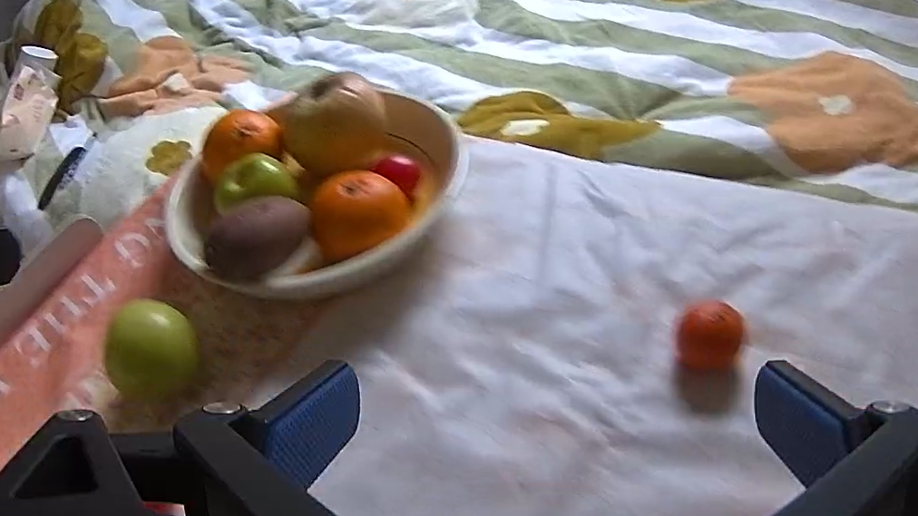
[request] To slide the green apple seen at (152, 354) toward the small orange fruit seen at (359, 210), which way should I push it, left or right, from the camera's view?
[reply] Right.
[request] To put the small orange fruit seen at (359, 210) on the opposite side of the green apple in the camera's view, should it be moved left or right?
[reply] Left.
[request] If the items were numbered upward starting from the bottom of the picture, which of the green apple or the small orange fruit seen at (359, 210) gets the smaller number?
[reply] The green apple.
